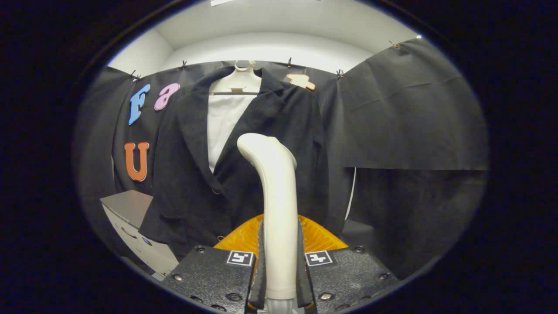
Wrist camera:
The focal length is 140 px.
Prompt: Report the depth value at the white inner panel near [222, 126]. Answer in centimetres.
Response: The z-distance from the camera to the white inner panel near [222, 126] is 25.4 centimetres.

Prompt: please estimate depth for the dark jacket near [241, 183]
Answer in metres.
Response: The dark jacket near [241, 183] lies at roughly 0.253 metres from the camera.

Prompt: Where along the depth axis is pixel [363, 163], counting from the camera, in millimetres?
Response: From the lens, pixel [363, 163] is about 598 millimetres away.

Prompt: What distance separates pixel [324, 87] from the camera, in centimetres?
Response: From the lens, pixel [324, 87] is about 80.2 centimetres away.

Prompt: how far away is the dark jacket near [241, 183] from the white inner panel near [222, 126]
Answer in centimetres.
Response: Measured in 3D, the distance from the white inner panel near [222, 126] to the dark jacket near [241, 183] is 13.3 centimetres.

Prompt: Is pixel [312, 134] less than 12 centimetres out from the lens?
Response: No

